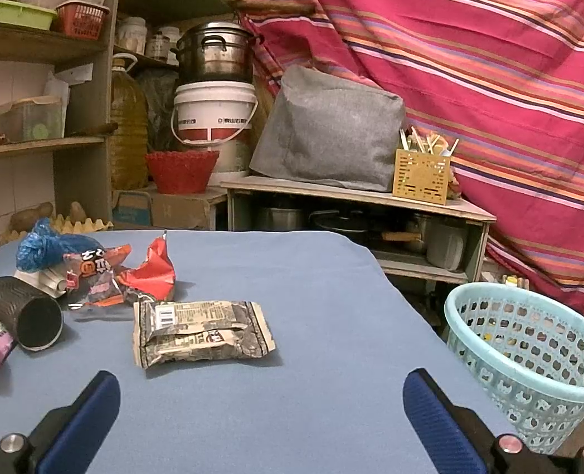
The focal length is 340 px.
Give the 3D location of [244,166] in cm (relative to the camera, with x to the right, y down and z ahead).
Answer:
(-16.6, -25.5, 121.3)

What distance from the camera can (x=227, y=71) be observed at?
1.071m

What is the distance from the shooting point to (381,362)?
28.4 centimetres

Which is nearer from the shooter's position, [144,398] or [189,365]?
[144,398]

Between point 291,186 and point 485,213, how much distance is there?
1.813 ft

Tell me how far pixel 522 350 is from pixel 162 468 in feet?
1.637

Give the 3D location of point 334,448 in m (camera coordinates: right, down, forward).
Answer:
(0.030, 0.135, 0.189)

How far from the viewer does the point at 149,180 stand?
3.844ft

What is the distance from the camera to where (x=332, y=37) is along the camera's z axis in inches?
45.20

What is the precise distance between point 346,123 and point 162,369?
2.803 feet

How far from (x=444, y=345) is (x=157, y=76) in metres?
1.338

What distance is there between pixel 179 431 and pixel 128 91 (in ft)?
3.707

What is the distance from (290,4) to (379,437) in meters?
1.430

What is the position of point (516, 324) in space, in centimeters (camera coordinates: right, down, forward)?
(33.8, 11.9, 41.9)

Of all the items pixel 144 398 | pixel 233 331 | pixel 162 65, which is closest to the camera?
pixel 144 398

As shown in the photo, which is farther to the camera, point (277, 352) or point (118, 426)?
point (277, 352)

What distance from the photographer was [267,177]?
3.816 ft

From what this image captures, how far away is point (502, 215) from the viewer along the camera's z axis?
1.117 meters

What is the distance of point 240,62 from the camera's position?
3.574 ft

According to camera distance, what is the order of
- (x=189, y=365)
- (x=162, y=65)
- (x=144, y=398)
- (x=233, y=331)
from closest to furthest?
(x=144, y=398), (x=189, y=365), (x=233, y=331), (x=162, y=65)

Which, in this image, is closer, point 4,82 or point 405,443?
point 405,443

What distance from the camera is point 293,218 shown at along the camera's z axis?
3.481 ft

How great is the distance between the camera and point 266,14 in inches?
47.89
